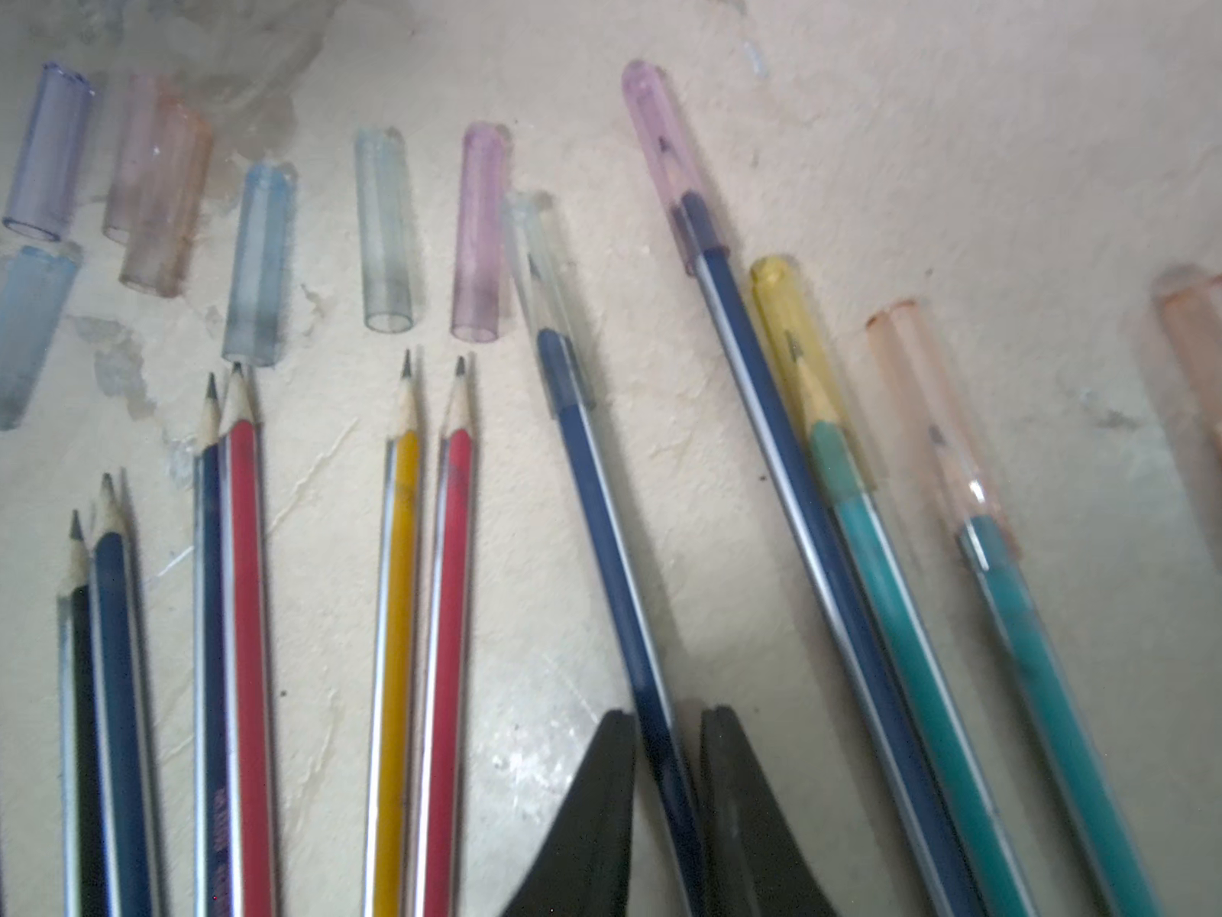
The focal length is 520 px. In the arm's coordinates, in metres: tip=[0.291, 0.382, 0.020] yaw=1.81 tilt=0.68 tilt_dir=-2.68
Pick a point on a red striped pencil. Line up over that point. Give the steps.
Red striped pencil: pixel (246, 647)
Going straight down, the gripper lands at: (673, 745)
Error right in the picture ≈ -0.095 m
Error up in the picture ≈ 0.014 m
Picture right, in the arm's axes = (cos(yaw), sin(yaw)) = (cos(1.81), sin(1.81)) = (-0.237, 0.972)
Picture up, in the arm's axes = (-sin(yaw), cos(yaw)) = (-0.972, -0.237)
Move = error right × picture right + error up × picture up = -0.095 × (-0.237, 0.972) + 0.014 × (-0.972, -0.237) = (0.009, -0.096) m
Target = tip + move = (0.291, 0.382) + (0.009, -0.096) = (0.300, 0.286) m
Length of the move = √(0.009² + (-0.096)²) = 0.096 m
Lined up before the move (within 0.02 m)? 0.096 ≥ 0.02, so no
